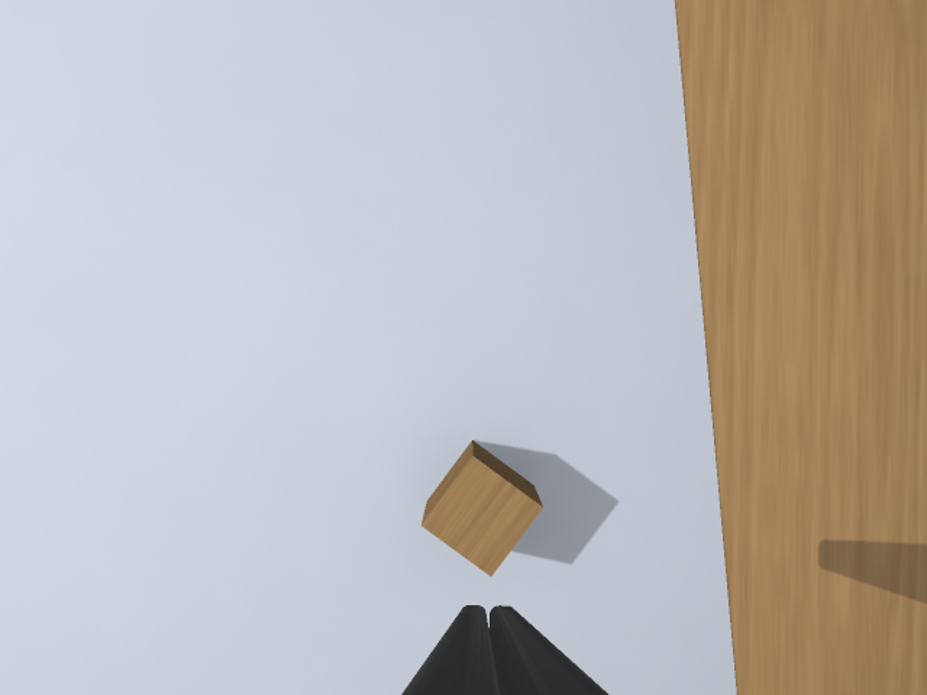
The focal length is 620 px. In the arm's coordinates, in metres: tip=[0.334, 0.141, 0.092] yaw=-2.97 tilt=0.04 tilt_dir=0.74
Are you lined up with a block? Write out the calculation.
Block: pixel (481, 508)
Going straight down, the gripper lands at: (480, 508)
Offset right in the picture ≈ 0.000 m
Offset up in the picture ≈ 0.000 m
Picture right, in the arm's axes = (cos(yaw), sin(yaw)) = (cos(-2.97), sin(-2.97)) = (-0.985, -0.171)
Picture up, in the arm's axes = (-sin(yaw), cos(yaw)) = (0.171, -0.985)
Move = offset right × picture right + offset up × picture up = 0.000 × (-0.985, -0.171) + 0.000 × (0.171, -0.985) = (0.000, 0.000) m
Goal = tip + move = (0.334, 0.141) + (0.000, 0.000) = (0.334, 0.141) m
Distance to move = √(0.000² + 0.000²) = 0.000 m
Lined up (within 0.02 m)? 0.000 < 0.02, so yes
